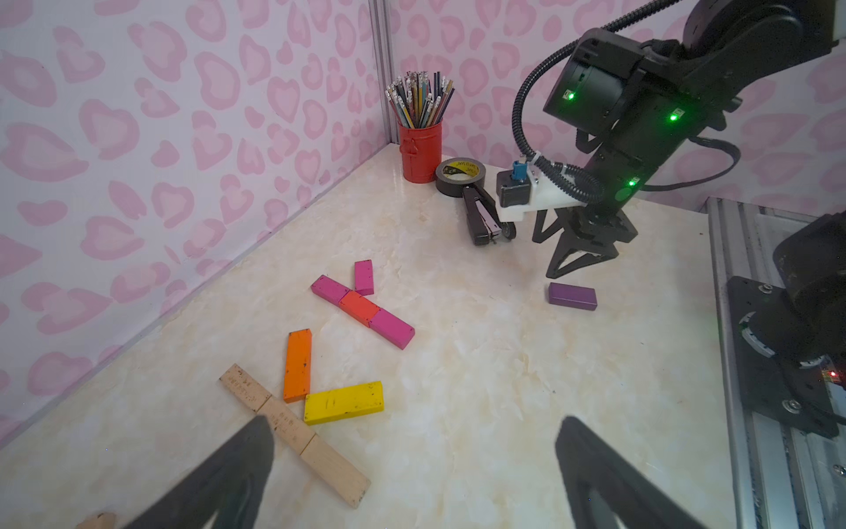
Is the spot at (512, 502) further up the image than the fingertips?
no
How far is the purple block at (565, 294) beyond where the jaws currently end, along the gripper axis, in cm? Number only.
29
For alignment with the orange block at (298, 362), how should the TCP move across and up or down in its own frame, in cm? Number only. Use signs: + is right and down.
[-15, +19]
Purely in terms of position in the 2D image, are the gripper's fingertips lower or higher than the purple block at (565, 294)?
lower
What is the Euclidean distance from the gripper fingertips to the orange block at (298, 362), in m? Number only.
0.33
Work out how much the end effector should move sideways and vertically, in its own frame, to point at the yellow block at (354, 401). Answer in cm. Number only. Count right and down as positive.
[-7, +20]
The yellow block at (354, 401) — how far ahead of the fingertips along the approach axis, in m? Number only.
0.18
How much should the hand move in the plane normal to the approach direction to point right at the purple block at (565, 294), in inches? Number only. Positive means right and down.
[+8, +6]
